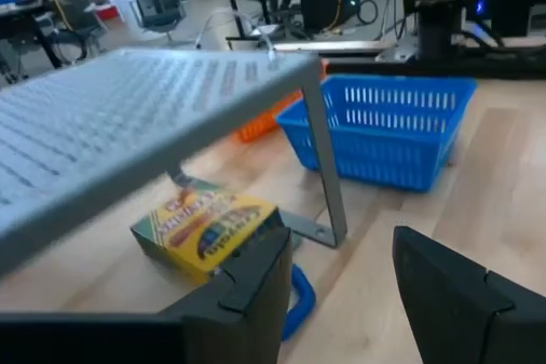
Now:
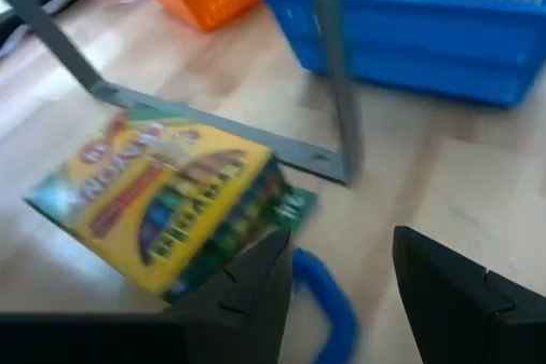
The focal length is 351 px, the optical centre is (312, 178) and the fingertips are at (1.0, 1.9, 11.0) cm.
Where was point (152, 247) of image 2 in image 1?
[206, 251]
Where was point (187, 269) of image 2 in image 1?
[223, 263]
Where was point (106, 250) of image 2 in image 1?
[179, 252]
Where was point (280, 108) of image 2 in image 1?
[286, 190]
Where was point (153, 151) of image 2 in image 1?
[208, 205]
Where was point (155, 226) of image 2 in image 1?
[208, 241]
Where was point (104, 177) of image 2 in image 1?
[178, 218]
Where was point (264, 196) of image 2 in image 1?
[270, 232]
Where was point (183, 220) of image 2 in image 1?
[224, 239]
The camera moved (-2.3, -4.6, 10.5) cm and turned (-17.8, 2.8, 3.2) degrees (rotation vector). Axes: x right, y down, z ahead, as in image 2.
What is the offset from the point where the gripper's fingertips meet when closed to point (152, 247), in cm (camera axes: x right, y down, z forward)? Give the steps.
In image 1: (206, 251)
Lens distortion: small
Corrected for the turn = (206, 251) rotated by (17.8, -2.8, -3.2) degrees = (190, 147)
Parallax in y = 147 - 247 = -100 px
Pixels from centre = 147 - 178 = -31 px
Depth = (focal length * move down - pixels from centre * move ahead) / parallax = (351 * (-4.6) - (-31) * 10.5) / (-100) = (-1614.6 - (-325.5)) / (-100) = -1289.1 / (-100) = 12.9 cm
Right of the camera = (x - centre x) * depth / focal length = (152 - 312) * 12.9 / 351 = -5.9 cm
Down from the camera = (y - centre y) * depth / focal length = (247 - 178) * 12.9 / 351 = 2.5 cm
Offset = (right, down, depth) - fingertips = (-5.9, 2.5, 12.9) - (1.0, 1.9, 11.0) = (-6.9, 0.6, 1.9) cm
Between the fingers? no
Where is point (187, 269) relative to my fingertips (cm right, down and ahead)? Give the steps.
In image 1: (223, 263)
Lens distortion: small
Corrected for the turn = (223, 263) rotated by (17.8, -2.8, -3.2) degrees = (209, 158)
Parallax in y = 158 - 269 = -111 px
Pixels from centre = 158 - 178 = -20 px
Depth = (focal length * move down - pixels from centre * move ahead) / parallax = (351 * (-4.6) - (-20) * 10.5) / (-111) = (-1614.6 - (-210)) / (-111) = -1404.6 / (-111) = 12.7 cm
Right of the camera = (x - centre x) * depth / focal length = (187 - 312) * 12.7 / 351 = -4.5 cm
Down from the camera = (y - centre y) * depth / focal length = (269 - 178) * 12.7 / 351 = 3.3 cm
Offset = (right, down, depth) - fingertips = (-4.5, 3.3, 12.7) - (1.0, 1.9, 11.0) = (-5.5, 1.4, 1.7) cm
Between the fingers? no
